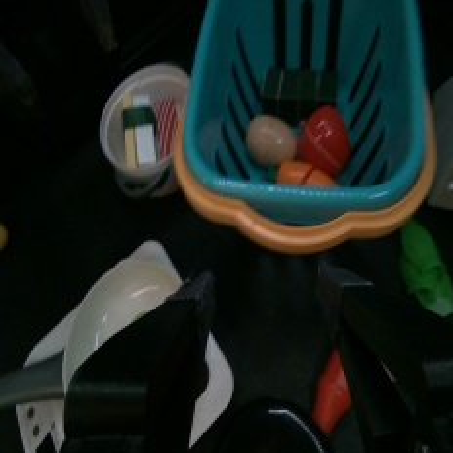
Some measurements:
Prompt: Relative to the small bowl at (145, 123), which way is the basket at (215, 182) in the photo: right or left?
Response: right

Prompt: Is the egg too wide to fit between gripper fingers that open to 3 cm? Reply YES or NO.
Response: YES

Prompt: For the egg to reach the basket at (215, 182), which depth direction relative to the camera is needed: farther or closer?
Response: closer

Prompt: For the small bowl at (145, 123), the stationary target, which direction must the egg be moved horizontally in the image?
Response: left

